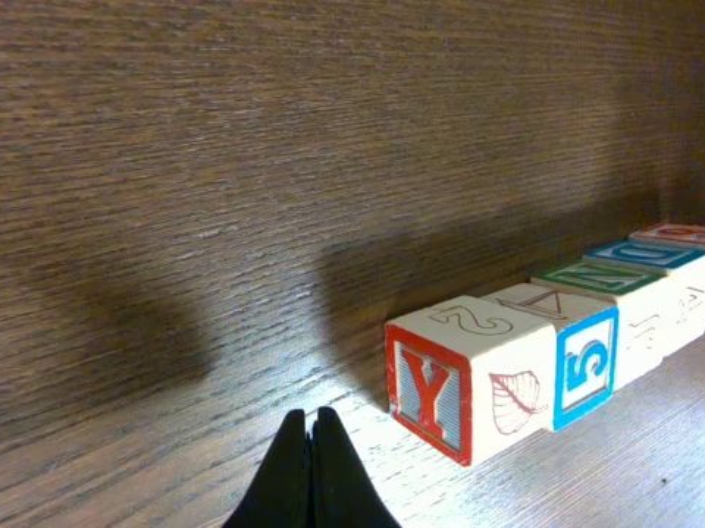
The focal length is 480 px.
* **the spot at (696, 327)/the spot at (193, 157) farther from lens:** the spot at (696, 327)
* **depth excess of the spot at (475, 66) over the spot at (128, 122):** 48mm
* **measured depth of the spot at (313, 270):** 115mm
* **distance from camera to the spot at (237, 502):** 113mm
